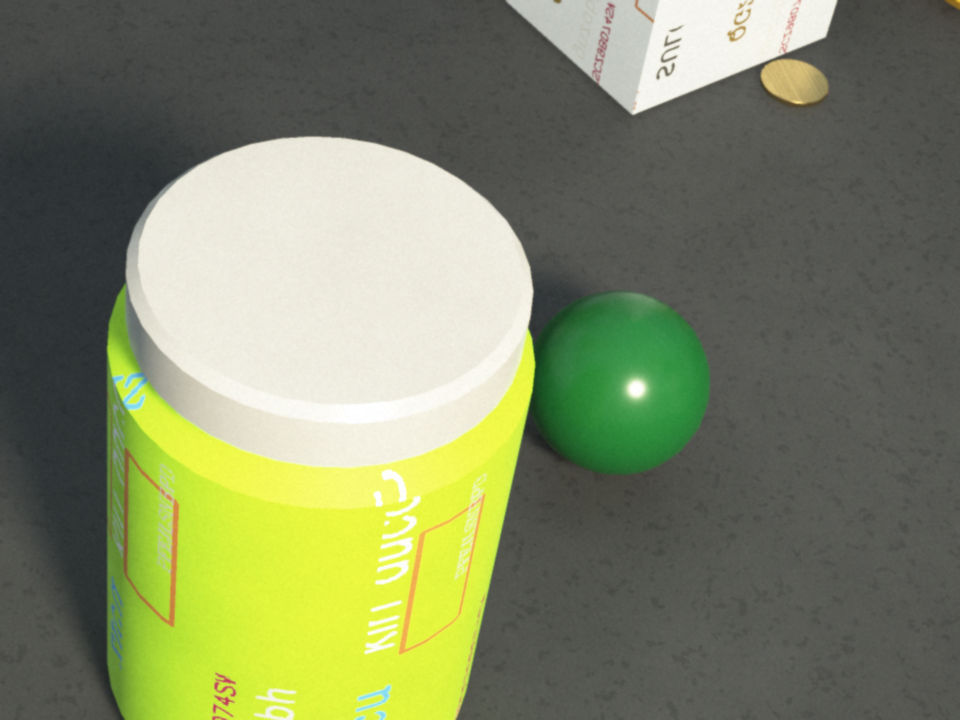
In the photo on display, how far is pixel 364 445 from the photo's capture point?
13.10 inches

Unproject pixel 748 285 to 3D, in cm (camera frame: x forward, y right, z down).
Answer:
(53.7, 7.0, -2.0)

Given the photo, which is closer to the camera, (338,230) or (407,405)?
(407,405)

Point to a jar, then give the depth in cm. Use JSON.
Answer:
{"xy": [310, 436], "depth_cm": 33.0}

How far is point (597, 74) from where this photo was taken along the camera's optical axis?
58.5cm

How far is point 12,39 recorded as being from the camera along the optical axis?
0.57 metres

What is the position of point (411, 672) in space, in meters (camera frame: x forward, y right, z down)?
(0.384, -0.013, 0.059)

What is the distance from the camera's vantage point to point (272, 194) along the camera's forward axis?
0.36 m

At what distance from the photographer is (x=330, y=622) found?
36.2 cm

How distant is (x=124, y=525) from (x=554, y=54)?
267 millimetres

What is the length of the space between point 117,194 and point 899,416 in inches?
8.15

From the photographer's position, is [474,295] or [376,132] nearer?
[474,295]

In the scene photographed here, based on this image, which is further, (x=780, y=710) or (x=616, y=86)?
(x=616, y=86)

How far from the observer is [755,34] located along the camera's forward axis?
1.939 ft

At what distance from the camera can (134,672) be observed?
1.304 ft

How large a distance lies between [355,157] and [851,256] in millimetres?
218

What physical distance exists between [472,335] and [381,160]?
45 mm

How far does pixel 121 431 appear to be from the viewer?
35.5 centimetres
